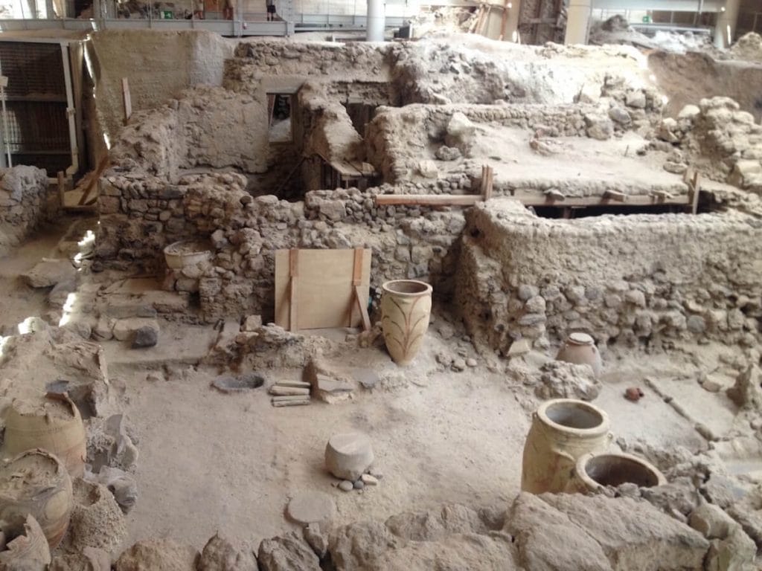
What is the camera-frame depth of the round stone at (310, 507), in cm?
505.1
